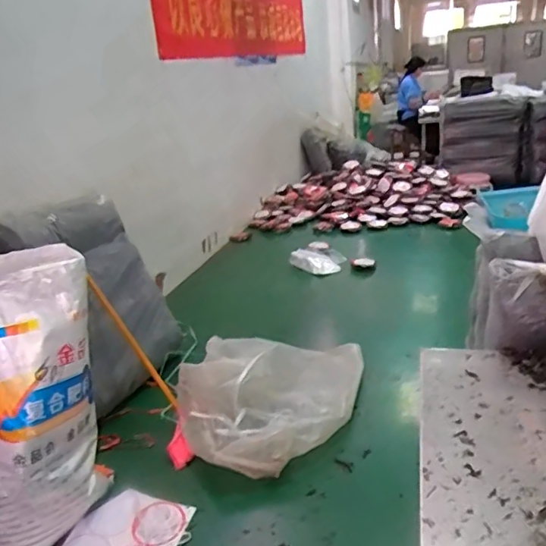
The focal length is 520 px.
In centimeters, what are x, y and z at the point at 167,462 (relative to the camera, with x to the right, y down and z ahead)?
(-36.2, 65.0, 179.0)

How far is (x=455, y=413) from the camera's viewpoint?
34.83 inches

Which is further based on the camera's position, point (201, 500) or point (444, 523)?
point (201, 500)

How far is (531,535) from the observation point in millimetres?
658

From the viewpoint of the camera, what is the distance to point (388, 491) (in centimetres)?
154.7

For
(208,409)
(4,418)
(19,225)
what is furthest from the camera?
(19,225)

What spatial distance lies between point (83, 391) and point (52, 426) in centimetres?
13.5

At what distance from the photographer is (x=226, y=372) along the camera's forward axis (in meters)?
1.79

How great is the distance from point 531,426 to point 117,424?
61.90 inches

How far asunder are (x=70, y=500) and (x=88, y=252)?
3.507 ft

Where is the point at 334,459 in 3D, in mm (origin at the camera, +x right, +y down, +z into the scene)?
(196, 596, 1676)

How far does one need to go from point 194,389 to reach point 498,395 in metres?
1.21

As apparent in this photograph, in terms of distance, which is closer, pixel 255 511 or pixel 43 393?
pixel 43 393

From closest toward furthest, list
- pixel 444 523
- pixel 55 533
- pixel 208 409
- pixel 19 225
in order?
pixel 444 523 < pixel 55 533 < pixel 208 409 < pixel 19 225

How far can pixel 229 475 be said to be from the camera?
171.6 cm

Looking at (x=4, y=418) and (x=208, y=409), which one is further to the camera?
(x=208, y=409)

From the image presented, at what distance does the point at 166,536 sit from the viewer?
1498 millimetres

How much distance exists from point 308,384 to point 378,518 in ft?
1.93

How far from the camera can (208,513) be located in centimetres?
158.2

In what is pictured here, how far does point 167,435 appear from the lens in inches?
74.60

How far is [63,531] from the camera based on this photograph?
4.930ft

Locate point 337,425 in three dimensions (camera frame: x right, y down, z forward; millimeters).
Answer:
(216, 516, 1766)

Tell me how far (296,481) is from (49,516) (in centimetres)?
72.0
